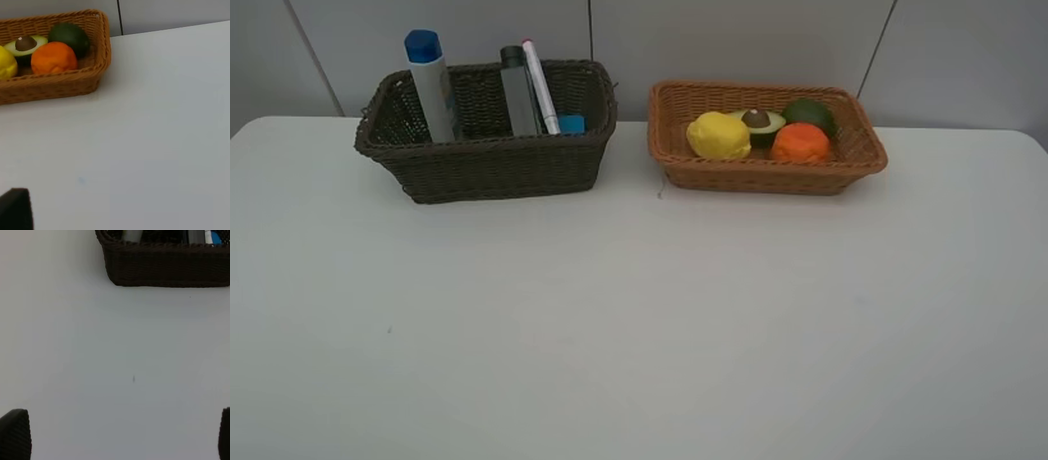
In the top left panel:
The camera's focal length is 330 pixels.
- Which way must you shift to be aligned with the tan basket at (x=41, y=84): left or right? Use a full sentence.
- Relative to my fingers, the tan basket at (x=41, y=84) is on my left.
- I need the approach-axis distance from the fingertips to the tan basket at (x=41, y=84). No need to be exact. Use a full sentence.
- In the pointing direction, the distance still to close between the jaws and the tan basket at (x=41, y=84) is 15 inches.
